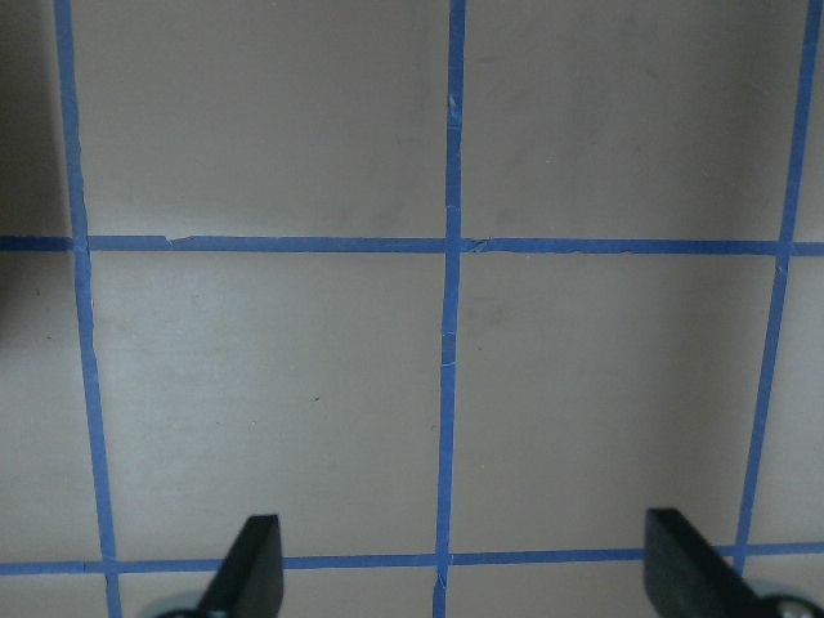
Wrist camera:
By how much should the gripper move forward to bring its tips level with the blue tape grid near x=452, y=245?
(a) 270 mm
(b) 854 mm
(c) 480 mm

(a)

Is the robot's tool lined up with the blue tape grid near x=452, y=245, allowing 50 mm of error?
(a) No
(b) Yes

(a)

